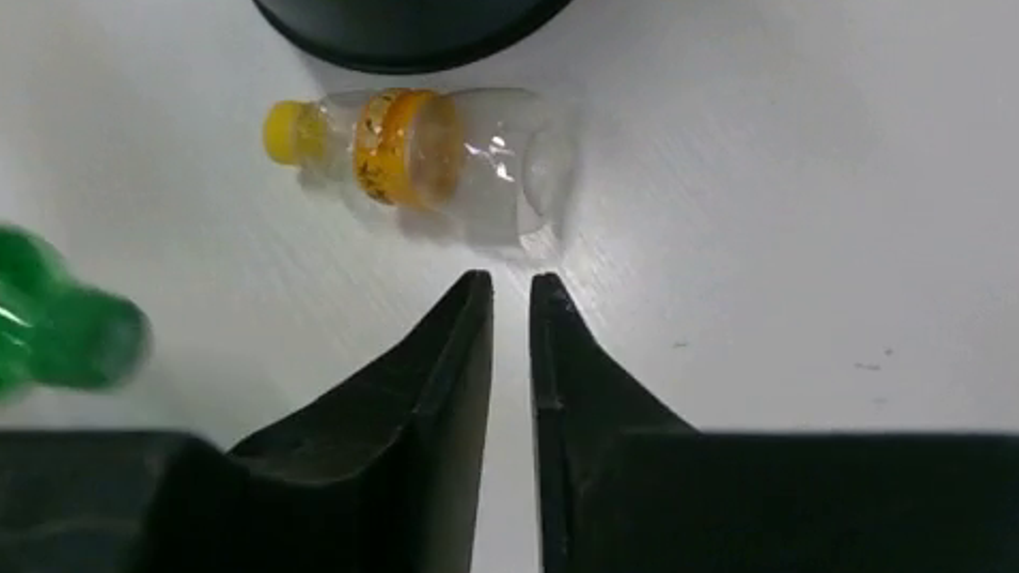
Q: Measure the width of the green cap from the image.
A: roughly 34 millimeters
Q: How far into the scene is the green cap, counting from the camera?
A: roughly 264 millimeters
